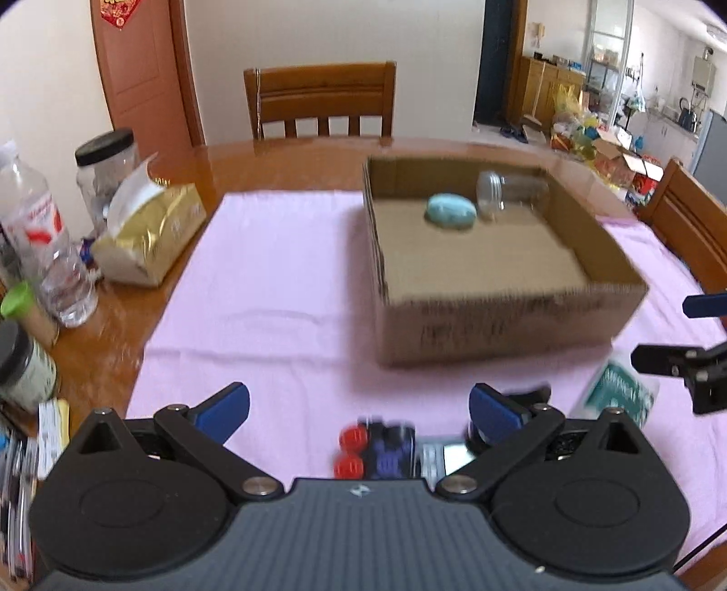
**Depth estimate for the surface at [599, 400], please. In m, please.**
0.195 m.

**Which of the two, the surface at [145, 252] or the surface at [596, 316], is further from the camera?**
The surface at [145, 252].

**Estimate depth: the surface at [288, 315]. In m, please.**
0.301 m.

